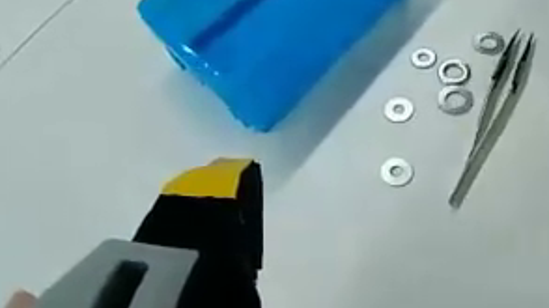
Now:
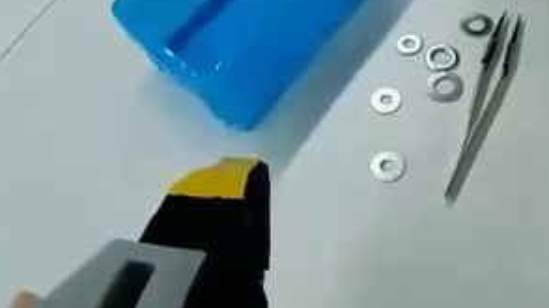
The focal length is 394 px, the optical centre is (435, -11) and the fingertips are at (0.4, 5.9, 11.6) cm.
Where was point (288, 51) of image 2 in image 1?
[307, 59]
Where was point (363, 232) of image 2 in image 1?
[369, 234]
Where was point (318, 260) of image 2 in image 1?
[325, 263]
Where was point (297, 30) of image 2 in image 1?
[317, 40]
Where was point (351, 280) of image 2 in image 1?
[357, 284]
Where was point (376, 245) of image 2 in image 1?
[381, 247]
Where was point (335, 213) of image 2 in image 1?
[343, 215]
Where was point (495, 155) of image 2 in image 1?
[503, 166]
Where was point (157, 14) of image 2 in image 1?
[182, 14]
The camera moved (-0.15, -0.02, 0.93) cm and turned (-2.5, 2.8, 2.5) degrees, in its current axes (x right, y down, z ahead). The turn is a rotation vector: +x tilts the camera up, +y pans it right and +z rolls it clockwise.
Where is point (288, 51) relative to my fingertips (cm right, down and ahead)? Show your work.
Same point in image 1: (307, 59)
Lens distortion: small
With the camera's turn undone = (307, 59) rotated by (2.5, -2.8, -2.5) degrees = (289, 48)
Disparity in y = 48 - 51 = -3 px, too small to triangulate
Estimated depth ≈ 19.9 cm
Right of the camera ≈ -7.8 cm
Down from the camera ≈ 3.3 cm
From the fingertips = (right, down, depth) - fingertips = (-7.8, 3.3, 19.9) - (0.4, 5.9, 11.6) = (-8.2, -2.6, 8.3) cm
Between the fingers? no
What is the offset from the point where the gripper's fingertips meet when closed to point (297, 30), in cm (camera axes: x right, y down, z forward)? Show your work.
Same point in image 1: (317, 40)
Lens distortion: small
With the camera's turn undone = (317, 40) rotated by (2.5, -2.8, -2.5) degrees = (298, 29)
Disparity in x = 298 - 297 = 1 px, too small to triangulate
Estimated depth ≈ 20.3 cm
Right of the camera ≈ -7.4 cm
Down from the camera ≈ 2.3 cm
From the fingertips = (right, down, depth) - fingertips = (-7.4, 2.3, 20.3) - (0.4, 5.9, 11.6) = (-7.8, -3.6, 8.7) cm
Between the fingers? no
